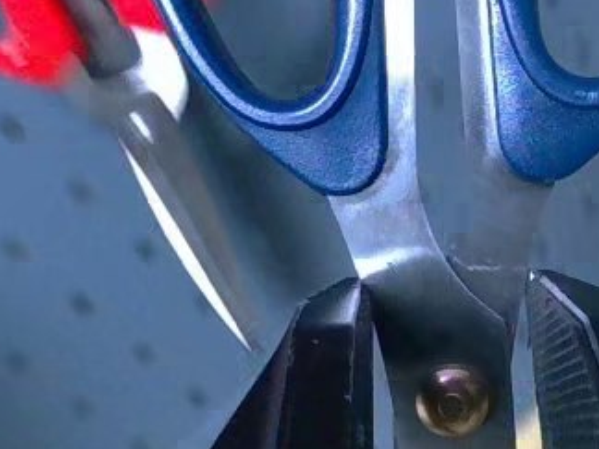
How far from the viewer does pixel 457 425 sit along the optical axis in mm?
99

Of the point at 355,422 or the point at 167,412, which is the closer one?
the point at 355,422

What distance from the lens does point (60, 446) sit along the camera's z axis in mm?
227

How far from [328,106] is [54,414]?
0.171 m

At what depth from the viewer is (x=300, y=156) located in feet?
0.296

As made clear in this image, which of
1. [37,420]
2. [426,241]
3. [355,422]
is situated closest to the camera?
[355,422]

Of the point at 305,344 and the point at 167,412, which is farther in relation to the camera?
the point at 167,412

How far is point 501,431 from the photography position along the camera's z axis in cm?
9.9

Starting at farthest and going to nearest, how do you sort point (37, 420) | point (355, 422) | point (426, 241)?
1. point (37, 420)
2. point (426, 241)
3. point (355, 422)

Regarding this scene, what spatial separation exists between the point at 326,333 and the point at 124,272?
13.8cm

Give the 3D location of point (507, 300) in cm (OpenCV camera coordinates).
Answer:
(2.7, 1.0, 9.3)

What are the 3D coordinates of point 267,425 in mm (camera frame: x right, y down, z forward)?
(-3, 20, 71)

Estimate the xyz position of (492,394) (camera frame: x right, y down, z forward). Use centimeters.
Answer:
(2.7, 2.4, 9.8)

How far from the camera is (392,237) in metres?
0.093

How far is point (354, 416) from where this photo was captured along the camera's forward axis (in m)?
0.070

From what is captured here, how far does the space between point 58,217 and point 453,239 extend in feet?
0.447

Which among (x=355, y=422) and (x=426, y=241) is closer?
(x=355, y=422)

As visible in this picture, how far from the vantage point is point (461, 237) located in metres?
0.092

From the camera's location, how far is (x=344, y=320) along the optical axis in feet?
0.281

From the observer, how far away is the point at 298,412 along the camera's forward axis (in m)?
0.071

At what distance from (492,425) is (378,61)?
52mm

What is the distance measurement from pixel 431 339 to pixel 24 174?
0.437 feet
